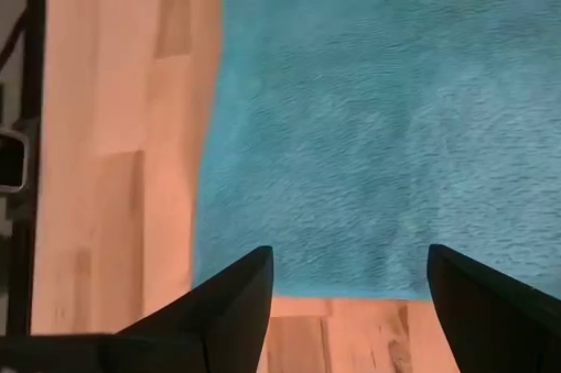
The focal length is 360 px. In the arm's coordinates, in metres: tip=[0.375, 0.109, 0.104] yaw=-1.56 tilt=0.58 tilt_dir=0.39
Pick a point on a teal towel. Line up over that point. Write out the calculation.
Teal towel: at (430, 121)
Spot straight below the gripper: (382, 261)
Offset right in the picture ~ 0.031 m
Offset up in the picture ~ 0.084 m
Picture right, in the arm's axes = (cos(yaw), sin(yaw)) = (cos(-1.56), sin(-1.56)) = (0.011, -1.000)
Picture up, in the arm's axes = (-sin(yaw), cos(yaw)) = (1.000, 0.011)
Move = offset right * picture right + offset up * picture up = 0.031 * (0.011, -1.000) + 0.084 * (1.000, 0.011) = (0.084, -0.030) m
Goal = tip + move = (0.375, 0.109) + (0.084, -0.030) = (0.459, 0.079) m
Distance to move = sqrt(0.084**2 + (-0.030)**2) = 0.089 m
Lined up before the move (within 0.02 m)? 0.089 >= 0.02, so no
